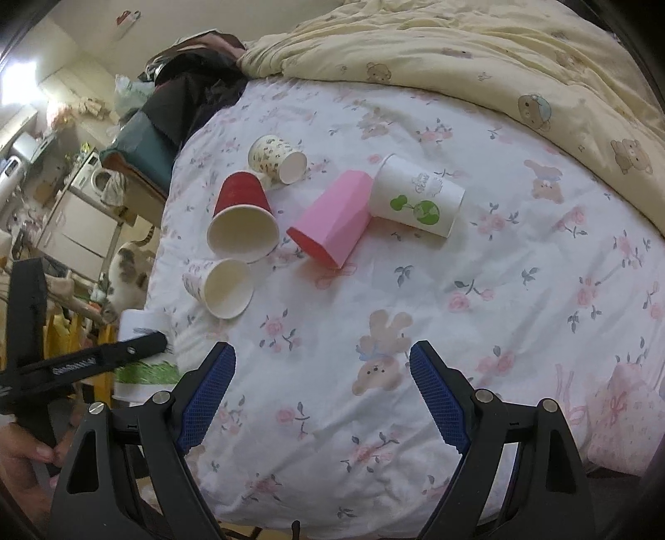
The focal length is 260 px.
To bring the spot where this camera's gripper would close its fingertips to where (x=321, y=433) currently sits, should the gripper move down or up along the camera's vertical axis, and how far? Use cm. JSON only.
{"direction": "down", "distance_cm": 10.3}

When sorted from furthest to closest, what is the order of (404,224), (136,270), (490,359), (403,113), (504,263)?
(136,270) > (403,113) > (404,224) > (504,263) > (490,359)

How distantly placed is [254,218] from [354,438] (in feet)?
0.81

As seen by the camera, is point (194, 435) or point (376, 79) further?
point (376, 79)

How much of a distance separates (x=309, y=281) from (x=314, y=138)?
0.27 m

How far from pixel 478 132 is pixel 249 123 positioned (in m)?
0.48

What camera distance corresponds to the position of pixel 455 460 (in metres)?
0.14

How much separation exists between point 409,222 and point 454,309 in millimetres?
92

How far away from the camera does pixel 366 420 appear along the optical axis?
188 mm

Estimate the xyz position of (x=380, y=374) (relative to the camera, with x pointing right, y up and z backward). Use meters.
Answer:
(0.050, -0.083, -0.203)

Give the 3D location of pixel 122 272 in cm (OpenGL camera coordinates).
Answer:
(-124.2, 2.6, -123.7)

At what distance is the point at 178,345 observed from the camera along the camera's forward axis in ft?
1.04

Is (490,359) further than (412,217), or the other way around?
(412,217)

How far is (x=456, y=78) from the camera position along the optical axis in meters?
0.25

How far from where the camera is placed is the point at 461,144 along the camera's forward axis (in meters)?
0.26

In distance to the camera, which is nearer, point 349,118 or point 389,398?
point 389,398

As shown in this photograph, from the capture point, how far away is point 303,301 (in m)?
0.27

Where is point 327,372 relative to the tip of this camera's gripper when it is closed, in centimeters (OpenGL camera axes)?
(0.4, -5.3, -9.8)

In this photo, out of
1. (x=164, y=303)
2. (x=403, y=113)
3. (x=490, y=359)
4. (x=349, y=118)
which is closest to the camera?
(x=490, y=359)

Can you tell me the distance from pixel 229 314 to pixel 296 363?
100 millimetres

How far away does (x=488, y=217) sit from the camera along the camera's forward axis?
216mm

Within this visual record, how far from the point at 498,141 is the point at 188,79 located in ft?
3.41

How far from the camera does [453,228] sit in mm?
232

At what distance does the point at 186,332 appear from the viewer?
1.049ft

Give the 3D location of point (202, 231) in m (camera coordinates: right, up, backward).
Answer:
(-0.205, 0.076, -0.400)

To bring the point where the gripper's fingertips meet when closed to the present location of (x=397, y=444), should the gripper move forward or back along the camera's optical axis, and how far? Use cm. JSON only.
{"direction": "forward", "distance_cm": 4.1}

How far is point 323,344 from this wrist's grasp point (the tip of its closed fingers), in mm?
117
